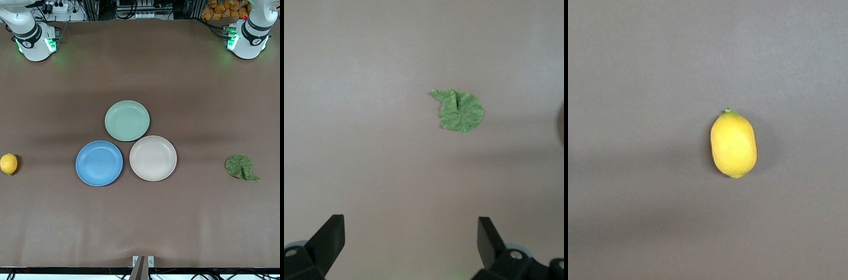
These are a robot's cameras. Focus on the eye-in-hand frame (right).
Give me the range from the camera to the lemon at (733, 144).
20.7 in
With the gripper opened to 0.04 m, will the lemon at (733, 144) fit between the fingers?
no
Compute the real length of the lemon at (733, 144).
3.5 in
